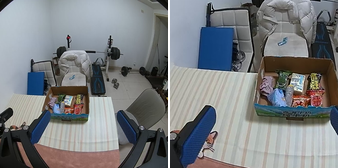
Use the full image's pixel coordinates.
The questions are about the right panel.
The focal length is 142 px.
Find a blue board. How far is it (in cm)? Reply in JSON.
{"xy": [215, 49], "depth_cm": 109.9}
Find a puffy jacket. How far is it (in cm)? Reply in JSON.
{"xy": [306, 11], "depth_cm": 128.8}
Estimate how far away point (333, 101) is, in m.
0.536
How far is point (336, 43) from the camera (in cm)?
195.6
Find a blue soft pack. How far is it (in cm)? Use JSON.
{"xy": [277, 97], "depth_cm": 54.1}
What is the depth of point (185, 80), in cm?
69.3
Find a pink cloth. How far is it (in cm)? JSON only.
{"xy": [267, 85], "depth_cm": 60.2}
